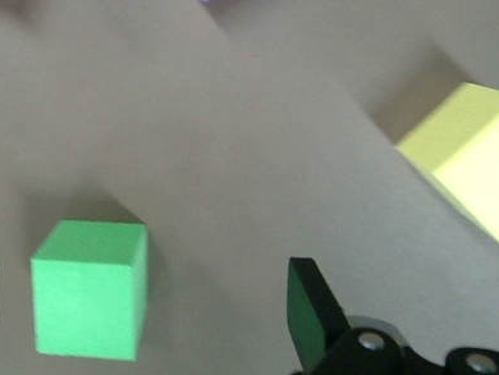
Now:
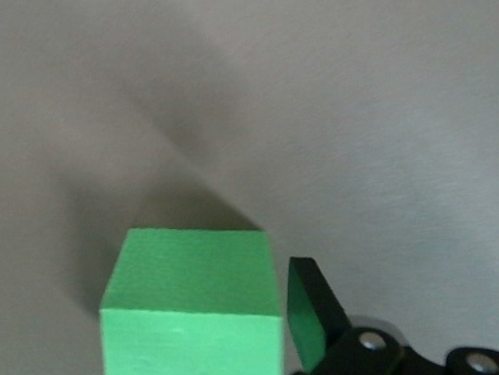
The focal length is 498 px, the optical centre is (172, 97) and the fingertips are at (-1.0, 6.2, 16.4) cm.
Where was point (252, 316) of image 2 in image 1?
[116, 266]
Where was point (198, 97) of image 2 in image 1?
[105, 139]
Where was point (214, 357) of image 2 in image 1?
[96, 290]
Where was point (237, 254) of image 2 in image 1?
[123, 235]
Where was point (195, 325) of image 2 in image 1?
[86, 271]
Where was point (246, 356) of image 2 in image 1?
[112, 289]
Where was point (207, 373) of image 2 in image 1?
[92, 299]
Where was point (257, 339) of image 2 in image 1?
[119, 280]
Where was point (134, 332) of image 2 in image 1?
[51, 275]
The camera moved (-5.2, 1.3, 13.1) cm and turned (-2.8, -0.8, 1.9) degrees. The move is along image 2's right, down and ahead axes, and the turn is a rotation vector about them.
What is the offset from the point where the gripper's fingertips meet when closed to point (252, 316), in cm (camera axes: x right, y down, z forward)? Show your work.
Same point in image 1: (116, 266)
Lens distortion: small
Without the rotation = (116, 266) rotated by (2.8, 0.8, -1.9) degrees = (129, 241)
Parallax in x = 129 - 252 = -123 px
Pixels from centre = 129 - 172 = -43 px
Depth = (focal length * move right - pixels from centre * move ahead) / parallax = (498 * (-5.2) - (-43) * 13.1) / (-123) = (-2589.6 - (-563.3)) / (-123) = -2026.3 / (-123) = 16.5 cm
Right of the camera = (x - centre x) * depth / focal length = (252 - 172) * 16.5 / 498 = 2.7 cm
Down from the camera = (y - centre y) * depth / focal length = (316 - 97) * 16.5 / 498 = 7.3 cm
From the fingertips = (right, down, depth) - fingertips = (2.7, 7.3, 16.5) - (-1.0, 6.2, 16.4) = (3.7, 1.1, 0.1) cm
Would closing now pinch that exact spot? maybe
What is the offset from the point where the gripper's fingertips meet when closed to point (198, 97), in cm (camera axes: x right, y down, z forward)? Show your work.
Same point in image 1: (105, 139)
Lens distortion: small
Without the rotation = (105, 139) rotated by (2.8, 0.8, -1.9) degrees = (113, 117)
Parallax in x = 113 - 198 = -85 px
Pixels from centre = 113 - 172 = -59 px
Depth = (focal length * move right - pixels from centre * move ahead) / parallax = (498 * (-5.2) - (-59) * 13.1) / (-85) = (-2589.6 - (-772.9)) / (-85) = -1816.7 / (-85) = 21.4 cm
Right of the camera = (x - centre x) * depth / focal length = (198 - 172) * 21.4 / 498 = 1.1 cm
Down from the camera = (y - centre y) * depth / focal length = (97 - 97) * 21.4 / 498 = 0.0 cm
From the fingertips = (right, down, depth) - fingertips = (1.1, 0.0, 21.4) - (-1.0, 6.2, 16.4) = (2.1, -6.2, 5.0) cm
Would closing now pinch that exact spot? no
